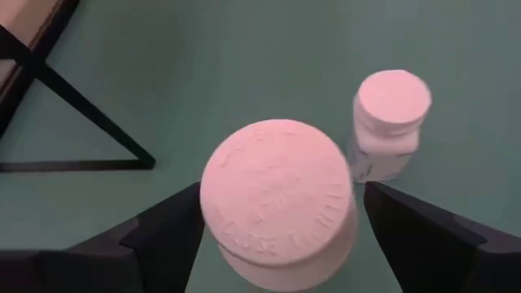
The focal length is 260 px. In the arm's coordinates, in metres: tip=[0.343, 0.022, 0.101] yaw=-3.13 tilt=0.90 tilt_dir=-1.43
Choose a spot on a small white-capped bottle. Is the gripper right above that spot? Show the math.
Small white-capped bottle: pixel (391, 104)
Spot straight below the gripper: (287, 195)
Offset right in the image ≈ 0.060 m
Offset up in the image ≈ 0.057 m
Image right, in the arm's axes = (cos(yaw), sin(yaw)) = (cos(-3.13), sin(-3.13)) = (-1.000, -0.012)
Image up, in the arm's axes = (-sin(yaw), cos(yaw)) = (0.012, -1.000)
Move = offset right × image right + offset up × image up = 0.060 × (-1.000, -0.012) + 0.057 × (0.012, -1.000) = (-0.059, -0.058) m
New position = tip + move = (0.343, 0.022) + (-0.059, -0.058) = (0.284, -0.036) m
Distance to move = √((-0.059)² + (-0.058)²) = 0.083 m
Lined up (within 0.02 m)? 0.083 ≥ 0.02, so no
